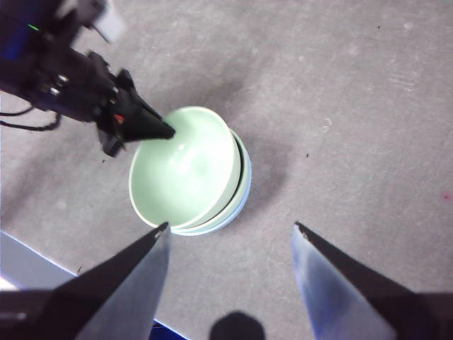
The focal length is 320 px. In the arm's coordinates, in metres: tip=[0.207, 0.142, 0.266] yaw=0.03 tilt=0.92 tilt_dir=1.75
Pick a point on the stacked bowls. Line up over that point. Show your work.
Stacked bowls: at (188, 171)
Spot straight below the gripper: (275, 317)
Offset right in the picture: about -0.097 m
Offset up in the picture: about 0.163 m
Picture right, in the arm's axes = (cos(yaw), sin(yaw)) = (cos(0.03), sin(0.03)) = (1.000, 0.030)
Picture up, in the arm's axes = (-sin(yaw), cos(yaw)) = (-0.030, 1.000)
Move = offset right * picture right + offset up * picture up = -0.097 * (1.000, 0.030) + 0.163 * (-0.030, 1.000) = (-0.102, 0.160) m
Goal = tip + move = (0.207, 0.142) + (-0.102, 0.160) = (0.105, 0.302) m
Distance to move = sqrt((-0.102)^2 + 0.160^2) = 0.190 m
Lined up before moving (within 0.02 m)? 0.190 >= 0.02, so no
